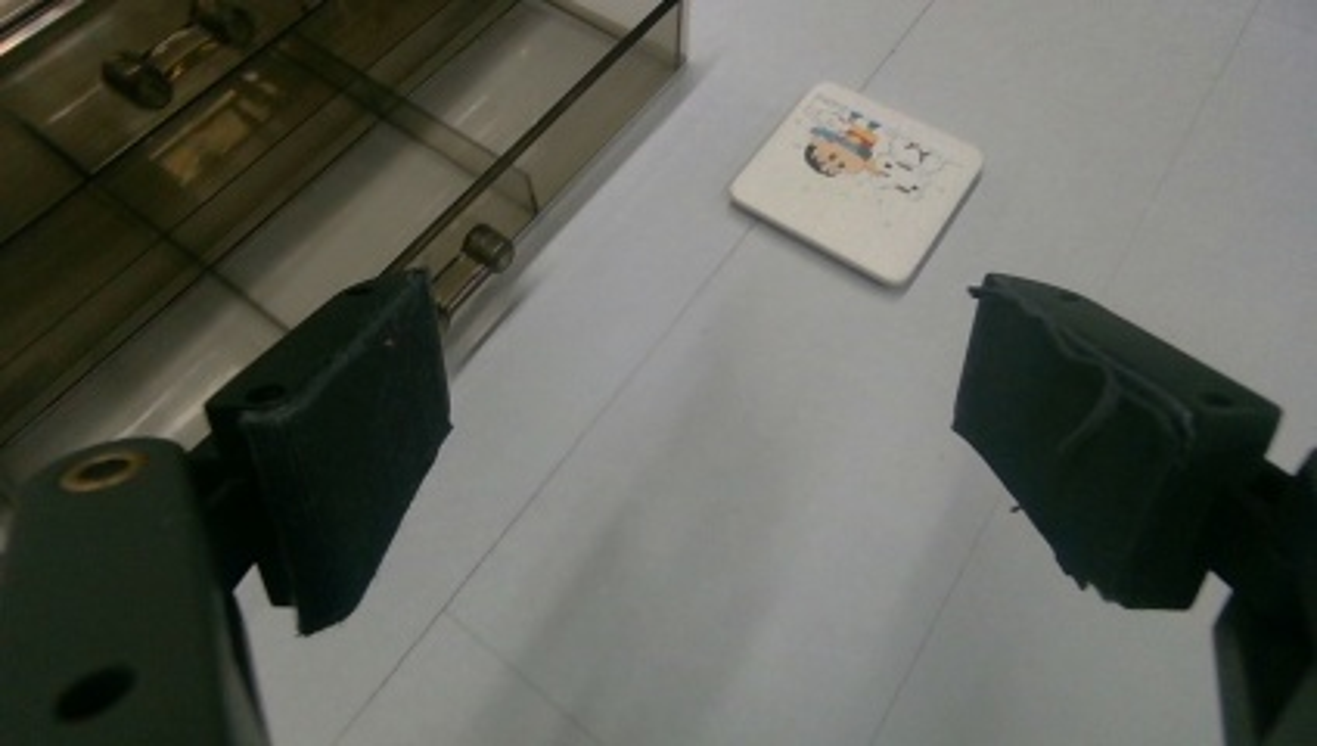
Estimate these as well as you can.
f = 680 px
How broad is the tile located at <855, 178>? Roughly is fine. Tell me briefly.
In reality, the tile located at <855, 178> is 0.06 m wide.
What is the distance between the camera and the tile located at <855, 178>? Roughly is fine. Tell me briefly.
The depth at the tile located at <855, 178> is 0.19 m.
